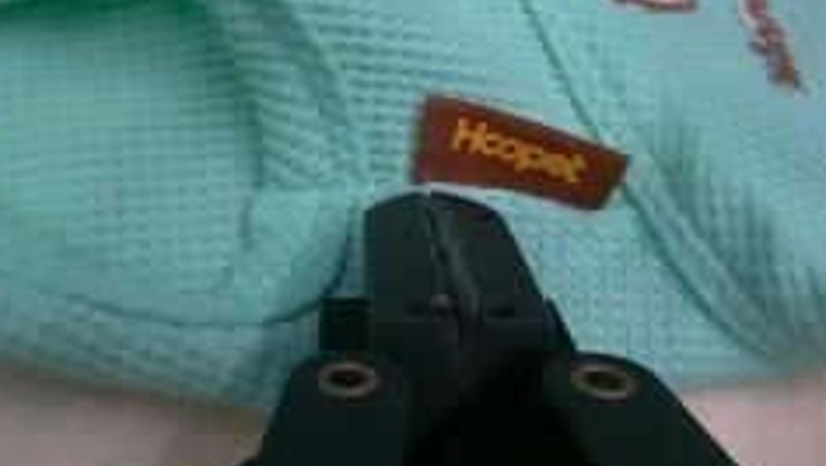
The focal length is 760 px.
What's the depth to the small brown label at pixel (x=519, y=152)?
10.2 centimetres
